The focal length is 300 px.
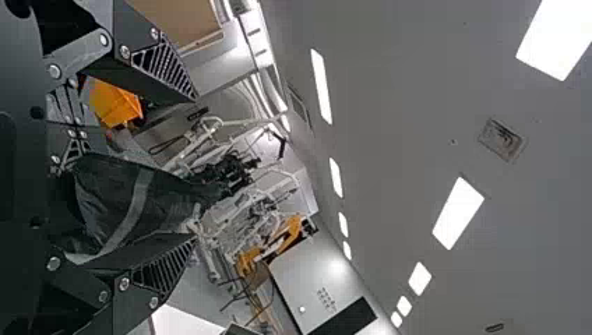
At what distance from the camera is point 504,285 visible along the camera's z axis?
2924 mm

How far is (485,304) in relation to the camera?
349.0 cm

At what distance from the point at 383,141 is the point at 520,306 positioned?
6.984 ft

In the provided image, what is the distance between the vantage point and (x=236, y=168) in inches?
129.78

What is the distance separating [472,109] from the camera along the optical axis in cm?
213.7

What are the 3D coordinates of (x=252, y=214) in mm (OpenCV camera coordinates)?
(-672, 666, 4186)

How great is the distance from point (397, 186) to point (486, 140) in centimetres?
184.3

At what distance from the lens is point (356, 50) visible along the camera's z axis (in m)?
3.126

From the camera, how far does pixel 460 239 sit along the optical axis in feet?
10.629

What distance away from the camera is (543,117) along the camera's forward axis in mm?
1693

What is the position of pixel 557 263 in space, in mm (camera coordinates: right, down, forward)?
(1863, 705, 2180)

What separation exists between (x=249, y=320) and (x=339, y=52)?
4.201 m

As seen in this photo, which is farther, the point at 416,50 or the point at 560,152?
the point at 416,50

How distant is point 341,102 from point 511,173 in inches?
96.49

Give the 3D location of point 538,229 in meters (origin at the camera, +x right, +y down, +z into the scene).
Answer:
(1.718, 0.461, 2.173)

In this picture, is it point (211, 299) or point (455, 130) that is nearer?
point (455, 130)

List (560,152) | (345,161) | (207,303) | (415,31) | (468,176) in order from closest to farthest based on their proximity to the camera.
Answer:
(560,152), (415,31), (468,176), (207,303), (345,161)

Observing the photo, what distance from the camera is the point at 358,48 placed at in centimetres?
308.7

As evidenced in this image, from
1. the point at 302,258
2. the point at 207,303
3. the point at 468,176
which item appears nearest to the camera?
the point at 468,176

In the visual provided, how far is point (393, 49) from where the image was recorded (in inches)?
102.38

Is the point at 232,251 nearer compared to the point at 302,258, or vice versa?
the point at 232,251

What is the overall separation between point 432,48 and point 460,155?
3.038ft

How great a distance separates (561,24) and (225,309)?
4.328m
